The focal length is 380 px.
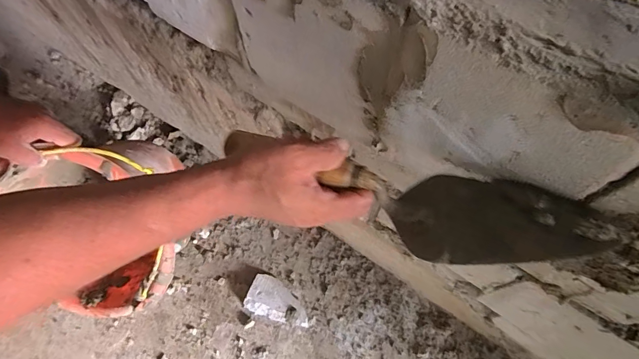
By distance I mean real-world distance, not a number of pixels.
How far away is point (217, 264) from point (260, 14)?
65.9cm

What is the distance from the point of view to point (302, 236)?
3.000 ft

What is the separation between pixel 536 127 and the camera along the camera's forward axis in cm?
26.6

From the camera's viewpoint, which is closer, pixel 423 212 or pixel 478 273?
pixel 423 212

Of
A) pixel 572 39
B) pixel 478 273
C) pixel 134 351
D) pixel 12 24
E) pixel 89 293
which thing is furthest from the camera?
pixel 12 24

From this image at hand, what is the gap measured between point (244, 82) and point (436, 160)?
12.02 inches

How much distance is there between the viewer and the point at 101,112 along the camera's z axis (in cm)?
105.7

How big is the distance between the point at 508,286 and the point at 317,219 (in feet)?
1.13

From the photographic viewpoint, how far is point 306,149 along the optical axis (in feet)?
0.96

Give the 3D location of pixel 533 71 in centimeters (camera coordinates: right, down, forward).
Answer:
(13.3, -6.7, 23.8)

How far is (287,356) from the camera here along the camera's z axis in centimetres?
81.1

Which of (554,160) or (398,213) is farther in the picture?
(398,213)

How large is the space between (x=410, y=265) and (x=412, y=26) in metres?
0.55

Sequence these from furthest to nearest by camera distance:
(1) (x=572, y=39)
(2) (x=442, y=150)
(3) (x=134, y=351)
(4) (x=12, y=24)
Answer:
(4) (x=12, y=24) > (3) (x=134, y=351) > (2) (x=442, y=150) > (1) (x=572, y=39)

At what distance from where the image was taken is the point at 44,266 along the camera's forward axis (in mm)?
267

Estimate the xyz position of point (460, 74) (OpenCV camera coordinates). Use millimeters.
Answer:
(99, -74, 269)

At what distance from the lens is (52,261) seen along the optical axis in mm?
268

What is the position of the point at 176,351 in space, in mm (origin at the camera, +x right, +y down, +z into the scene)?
(-304, 366, 816)

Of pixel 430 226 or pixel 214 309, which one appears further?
pixel 214 309

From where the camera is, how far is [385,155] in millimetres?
427

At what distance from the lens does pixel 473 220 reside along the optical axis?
321 millimetres

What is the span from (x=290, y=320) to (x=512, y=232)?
1.985ft

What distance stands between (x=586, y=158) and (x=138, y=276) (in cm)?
66.0
